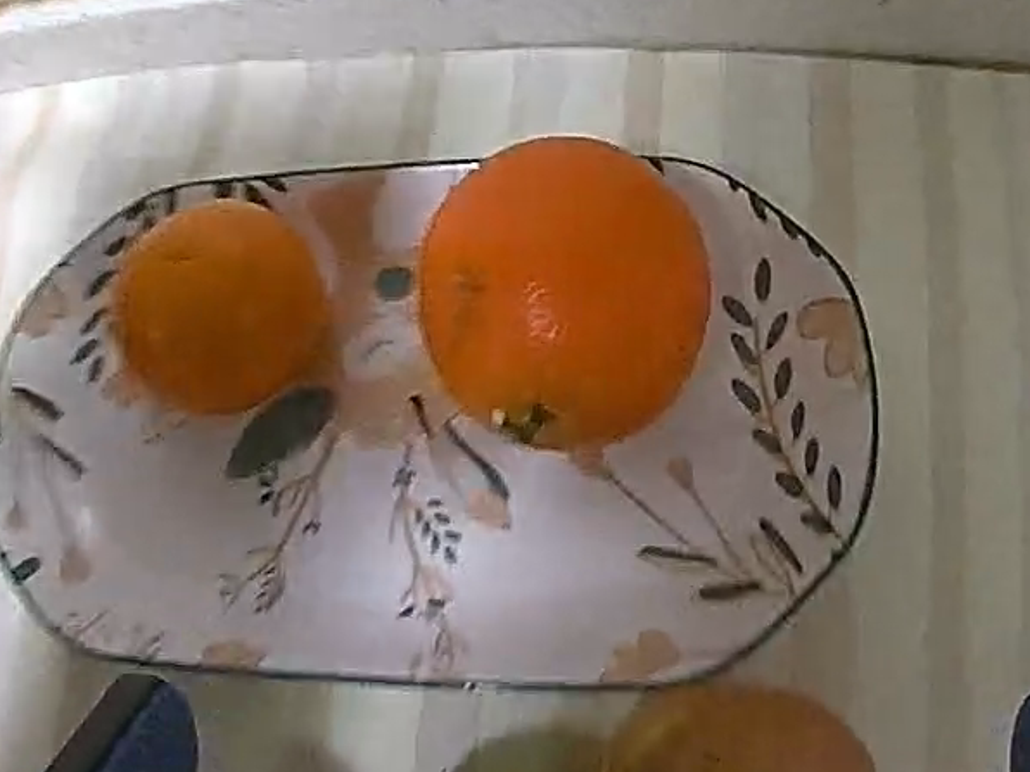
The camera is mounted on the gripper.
> What's the large orange at (564, 273)'s width?
It measures about 2.9 in.
